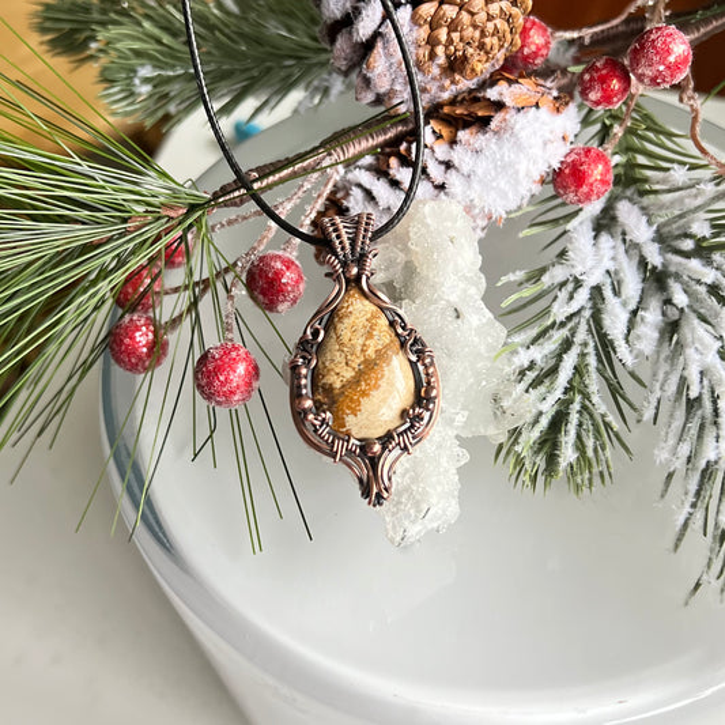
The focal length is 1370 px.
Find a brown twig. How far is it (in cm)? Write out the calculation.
Pixel: (313, 159)
Opposite edges: (210, 200), (411, 119)
Span in pixels = √((411 − 210)² + (200 − 119)²) = 217 px
Real span ≈ 4.7 cm
Distance = focal length × real span ÷ span in pixels = 1370 × 4.7 ÷ 217 = 29.7 cm
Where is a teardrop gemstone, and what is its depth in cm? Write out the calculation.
Pixel: (362, 370)
Opposite edges: (350, 286), (372, 437)
Span in pixels = √((372 − 350)² + (437 − 286)²) = 153 px
Real span ≈ 3.1 cm
Distance = focal length × real span ÷ span in pixels = 1370 × 3.1 ÷ 153 = 27.8 cm
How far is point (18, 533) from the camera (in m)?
0.373
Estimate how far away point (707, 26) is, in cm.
31.1
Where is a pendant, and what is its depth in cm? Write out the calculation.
Pixel: (361, 369)
Opposite edges: (344, 216), (377, 505)
Span in pixels = √((377 − 344)² + (505 − 216)²) = 291 px
Real span ≈ 5.9 cm
Distance = focal length × real span ÷ span in pixels = 1370 × 5.9 ÷ 291 = 27.8 cm
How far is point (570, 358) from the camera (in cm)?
28.1
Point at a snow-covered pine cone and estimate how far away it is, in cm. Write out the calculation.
Pixel: (469, 154)
Opposite edges: (325, 211), (576, 113)
Span in pixels = √((576 − 325)² + (211 − 113)²) = 269 px
Real span ≈ 5.7 cm
Distance = focal length × real span ÷ span in pixels = 1370 × 5.7 ÷ 269 = 29.0 cm
